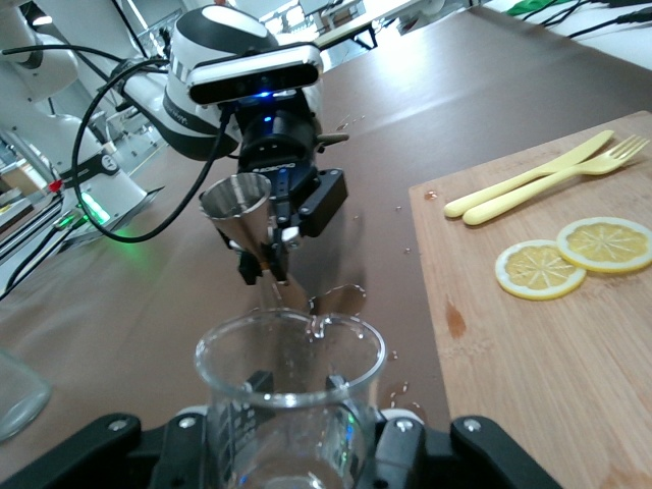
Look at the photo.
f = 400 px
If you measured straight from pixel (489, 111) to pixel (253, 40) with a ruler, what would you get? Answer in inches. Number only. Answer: 14.7
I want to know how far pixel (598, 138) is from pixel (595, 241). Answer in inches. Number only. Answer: 6.0
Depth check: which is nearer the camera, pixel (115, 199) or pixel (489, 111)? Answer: pixel (489, 111)
